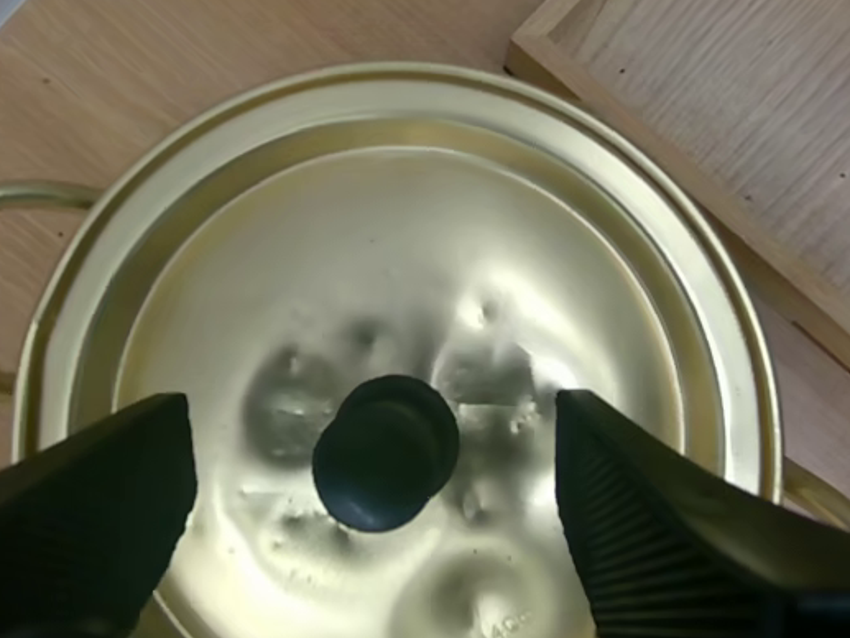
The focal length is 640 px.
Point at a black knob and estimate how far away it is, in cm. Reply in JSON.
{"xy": [383, 453], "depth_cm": 11.4}
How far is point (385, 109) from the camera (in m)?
0.146
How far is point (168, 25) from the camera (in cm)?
22.7
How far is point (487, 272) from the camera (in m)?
0.146
